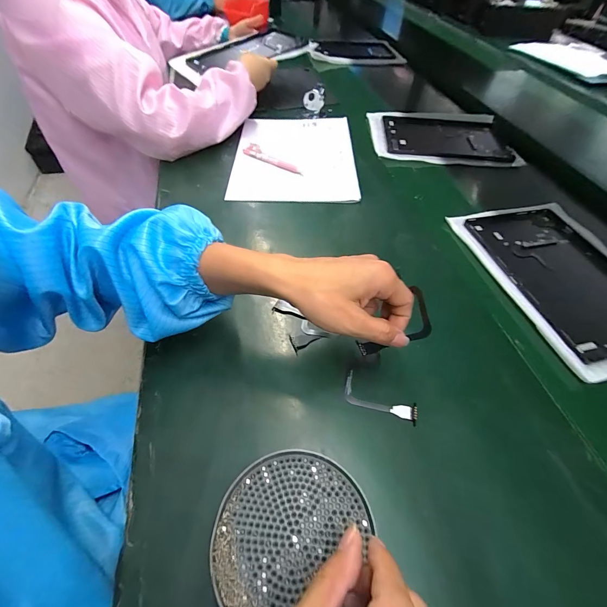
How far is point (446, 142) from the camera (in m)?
0.66
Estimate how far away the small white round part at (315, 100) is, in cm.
68.3
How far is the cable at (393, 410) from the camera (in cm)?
30.0
